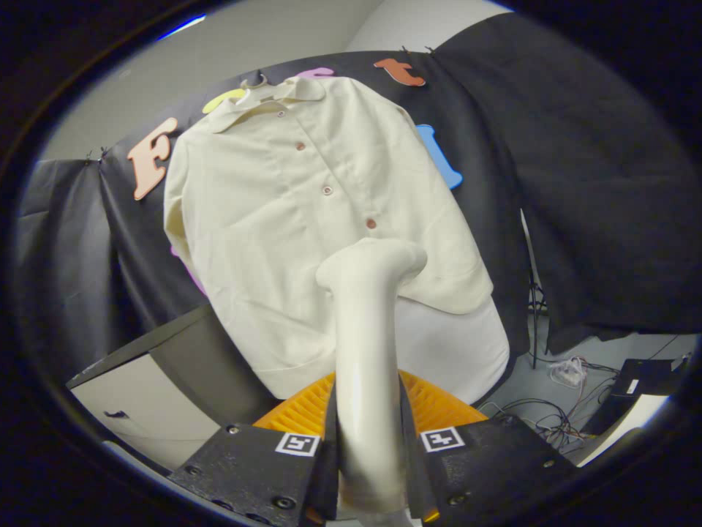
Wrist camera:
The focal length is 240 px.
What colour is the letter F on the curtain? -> Light peach or pale orange
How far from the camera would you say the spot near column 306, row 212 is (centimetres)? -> 31.4 centimeters
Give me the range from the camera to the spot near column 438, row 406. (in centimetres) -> 8.9 centimeters
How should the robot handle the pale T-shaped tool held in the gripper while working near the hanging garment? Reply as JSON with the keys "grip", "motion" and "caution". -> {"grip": "hold the handle firmly so it does not twist", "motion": "move the head slowly and smoothly along the fabric", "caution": "avoid catching the head on the buttons or pulling the garment down"}
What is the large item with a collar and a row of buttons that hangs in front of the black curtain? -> It is a button-up shirt.
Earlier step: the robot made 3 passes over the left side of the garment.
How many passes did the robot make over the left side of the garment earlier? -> The robot made 3 passes over the left side of the garment.
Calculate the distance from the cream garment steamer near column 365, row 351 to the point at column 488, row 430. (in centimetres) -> 7.3 centimeters
